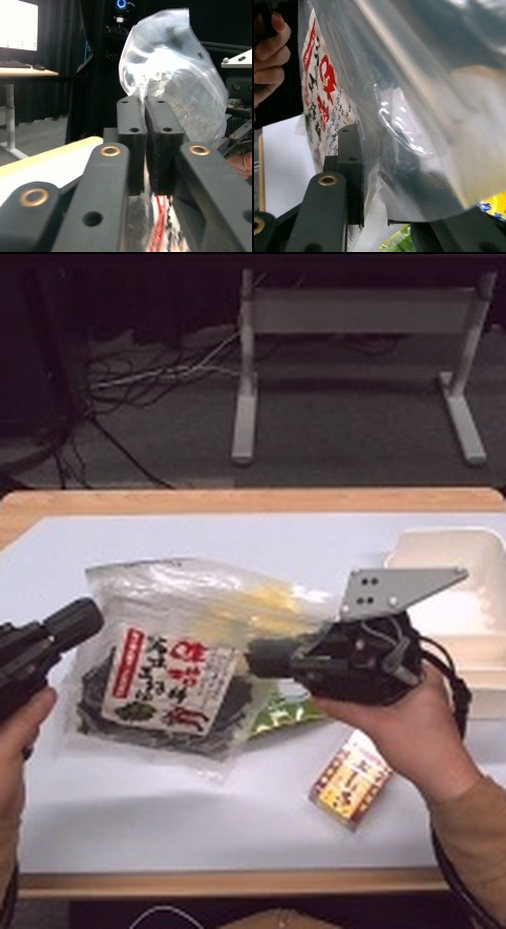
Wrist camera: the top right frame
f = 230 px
- Between the label at (322,99) and the surface at (288,171), which is further from where the shot was taken?
- the surface at (288,171)
- Tell me how far into the scene the surface at (293,188) sits, measured from the camera.
- 338mm
- Quick one: depth of the surface at (307,70)?
- 170mm
- Roughly how far is the label at (322,99) from the surface at (293,188) in the actual scene?
- 240mm
- How far is the surface at (288,171) to the surface at (307,70)?
- 249mm
- The surface at (292,188) is less than 200mm from camera, true? Write 1 for yes and 0 for no.
- 0
- How far do you reckon the surface at (378,184) is from the surface at (292,188)?
- 305mm
